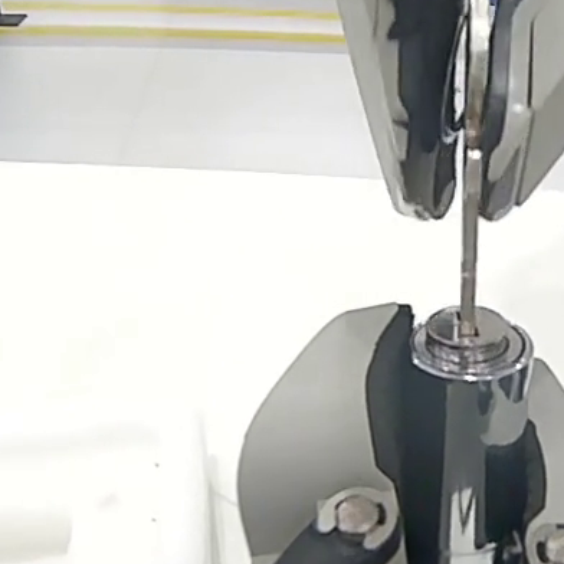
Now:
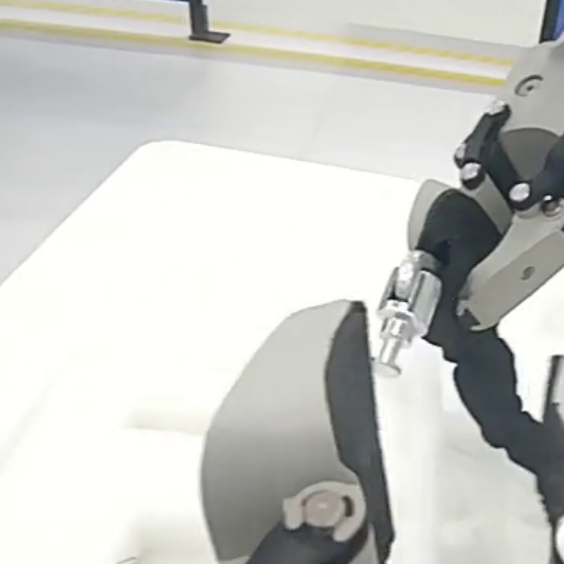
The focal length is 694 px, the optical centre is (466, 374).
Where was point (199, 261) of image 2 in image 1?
out of view
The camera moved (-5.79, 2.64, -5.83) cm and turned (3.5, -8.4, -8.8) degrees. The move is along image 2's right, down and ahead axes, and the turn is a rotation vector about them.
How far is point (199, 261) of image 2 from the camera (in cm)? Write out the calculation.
Same point in image 1: out of view, so can't triangulate
Estimated depth ~ 48.7 cm
